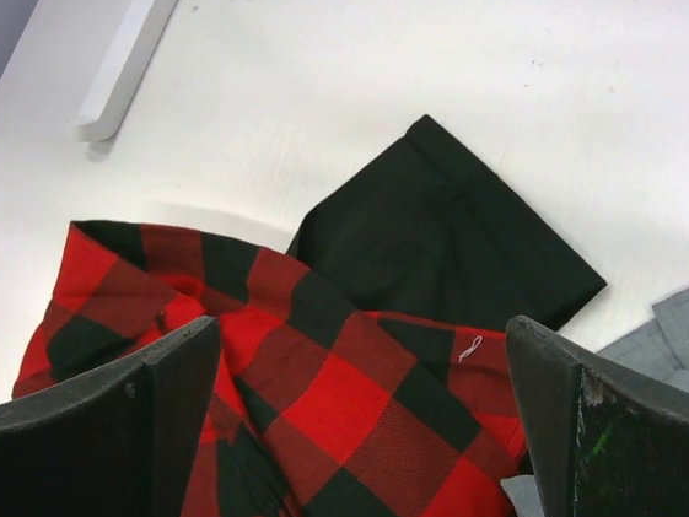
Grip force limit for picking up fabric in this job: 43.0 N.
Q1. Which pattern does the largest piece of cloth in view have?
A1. Red and black checks

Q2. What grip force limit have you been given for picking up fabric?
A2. 43.0 N

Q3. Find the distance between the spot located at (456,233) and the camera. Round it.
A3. 27 cm

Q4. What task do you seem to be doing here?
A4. Handling or sorting fabric items

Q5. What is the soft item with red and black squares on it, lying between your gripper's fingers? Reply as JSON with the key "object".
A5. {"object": "checked cloth"}

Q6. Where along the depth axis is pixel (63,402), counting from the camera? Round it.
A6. 8 cm

